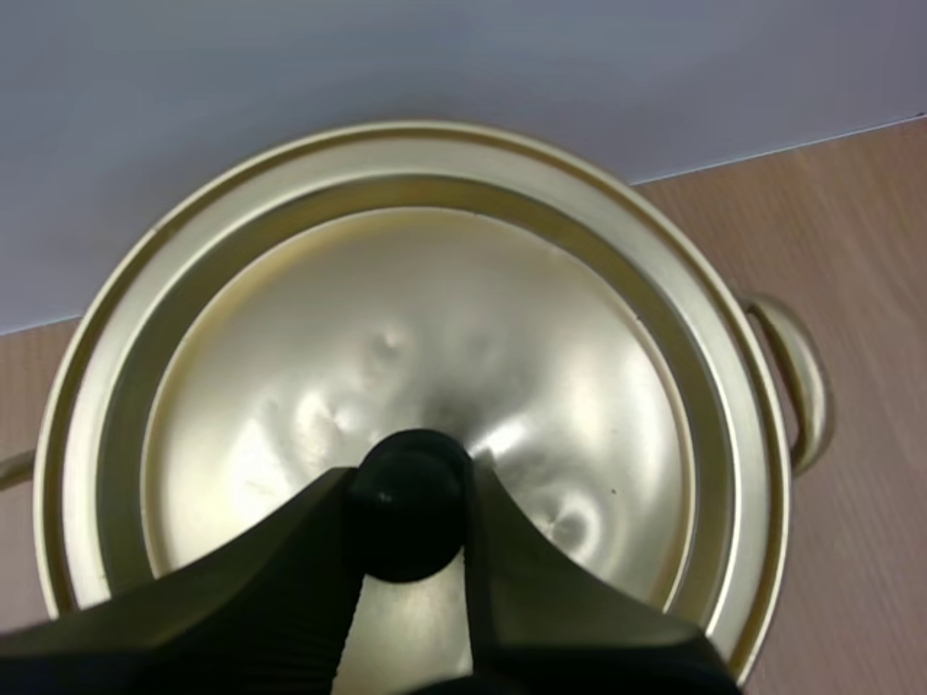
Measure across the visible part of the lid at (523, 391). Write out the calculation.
True size ≈ 17.8 cm
Endpoints: (70, 350), (777, 414)
Apparent size = √((777 − 70)² + (414 − 350)²) = 710 px
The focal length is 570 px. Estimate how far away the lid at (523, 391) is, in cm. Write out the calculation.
Depth = focal length × true size / apparent size = 570 × 17.8 / 710 = 14.3 cm
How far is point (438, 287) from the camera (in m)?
0.15
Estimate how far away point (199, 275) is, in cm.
14.7
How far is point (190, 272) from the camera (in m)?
0.15
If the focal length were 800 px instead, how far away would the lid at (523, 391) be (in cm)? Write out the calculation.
Depth = focal length × true size / apparent size = 800 × 17.8 / 710 = 20.1 cm
